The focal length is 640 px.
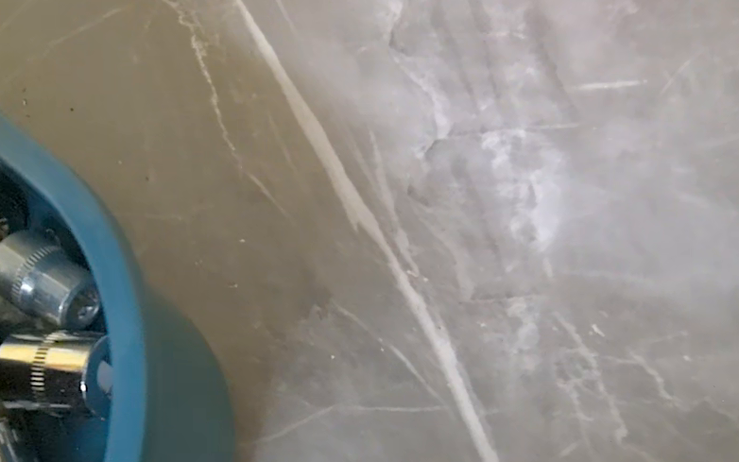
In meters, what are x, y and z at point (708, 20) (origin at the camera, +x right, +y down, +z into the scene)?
(0.082, -0.046, 0.172)

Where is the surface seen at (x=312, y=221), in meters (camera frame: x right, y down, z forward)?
(-0.015, -0.001, 0.169)

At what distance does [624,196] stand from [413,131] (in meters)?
0.054

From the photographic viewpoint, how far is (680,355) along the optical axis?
143mm

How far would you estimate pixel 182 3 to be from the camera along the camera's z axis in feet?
0.659

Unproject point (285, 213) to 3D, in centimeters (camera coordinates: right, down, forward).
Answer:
(-2.2, -0.3, 17.1)

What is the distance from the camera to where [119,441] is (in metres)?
0.088

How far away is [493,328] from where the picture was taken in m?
0.152

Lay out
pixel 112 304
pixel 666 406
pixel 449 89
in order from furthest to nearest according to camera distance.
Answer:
pixel 449 89 > pixel 666 406 > pixel 112 304

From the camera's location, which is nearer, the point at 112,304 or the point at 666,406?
the point at 112,304

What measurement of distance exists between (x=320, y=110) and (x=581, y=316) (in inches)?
3.33

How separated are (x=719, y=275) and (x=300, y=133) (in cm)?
10.7

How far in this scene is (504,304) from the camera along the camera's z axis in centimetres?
15.3

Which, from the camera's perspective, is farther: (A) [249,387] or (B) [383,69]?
(B) [383,69]

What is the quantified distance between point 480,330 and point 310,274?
45 millimetres

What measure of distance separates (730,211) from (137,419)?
13.5 centimetres

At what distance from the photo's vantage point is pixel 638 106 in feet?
0.545

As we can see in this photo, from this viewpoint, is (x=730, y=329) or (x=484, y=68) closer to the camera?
(x=730, y=329)

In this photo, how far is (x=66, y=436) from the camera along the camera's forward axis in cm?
15.6

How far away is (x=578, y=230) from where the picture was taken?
0.515 feet

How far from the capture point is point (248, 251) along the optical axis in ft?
0.555

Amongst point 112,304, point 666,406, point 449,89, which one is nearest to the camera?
point 112,304

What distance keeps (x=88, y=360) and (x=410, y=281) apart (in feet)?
0.261
